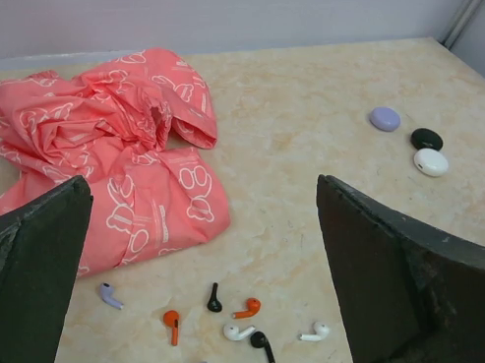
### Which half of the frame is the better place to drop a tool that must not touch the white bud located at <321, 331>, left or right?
Left.

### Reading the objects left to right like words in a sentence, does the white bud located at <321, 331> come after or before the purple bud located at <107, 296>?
After.

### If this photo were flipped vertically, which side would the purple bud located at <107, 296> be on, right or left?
Left.

